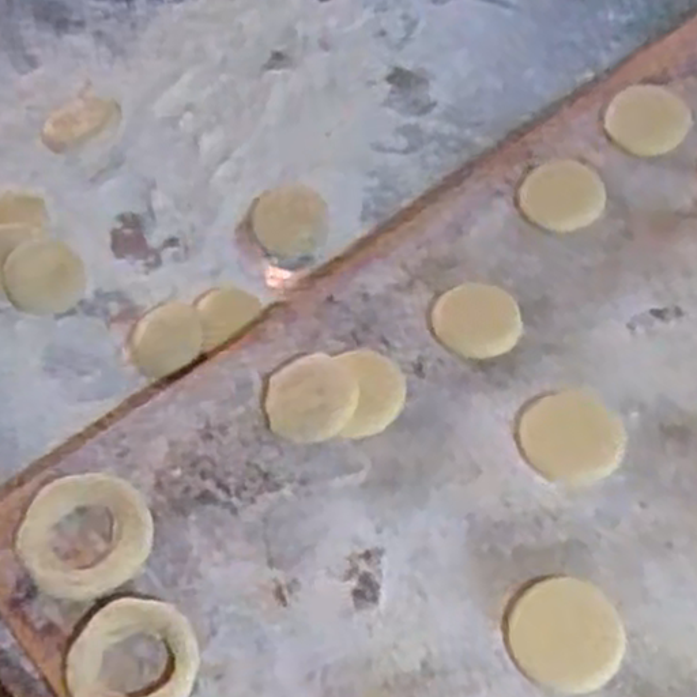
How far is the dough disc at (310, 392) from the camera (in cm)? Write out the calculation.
Endpoints: (262, 398), (359, 398)
Actual size ≈ 4.9 cm
Size in pixels = 359 - 262 = 97 px
Focal length ≈ 1030 px
Depth = focal length · actual size / size in pixels = 1030 · 4.9 / 97 = 52.0 cm
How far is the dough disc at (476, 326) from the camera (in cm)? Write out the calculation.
Endpoints: (429, 324), (523, 324)
Actual size ≈ 5.0 cm
Size in pixels = 523 - 429 = 94 px
Depth = focal length · actual size / size in pixels = 1030 · 5.0 / 94 = 54.8 cm
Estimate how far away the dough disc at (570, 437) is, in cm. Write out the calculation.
Endpoints: (514, 437), (626, 437)
Actual size ≈ 5.6 cm
Size in pixels = 626 - 514 = 112 px
Depth = focal length · actual size / size in pixels = 1030 · 5.6 / 112 = 51.5 cm
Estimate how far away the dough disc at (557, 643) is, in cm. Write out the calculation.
Endpoints: (502, 636), (626, 636)
Actual size ≈ 5.6 cm
Size in pixels = 626 - 502 = 124 px
Depth = focal length · actual size / size in pixels = 1030 · 5.6 / 124 = 46.5 cm
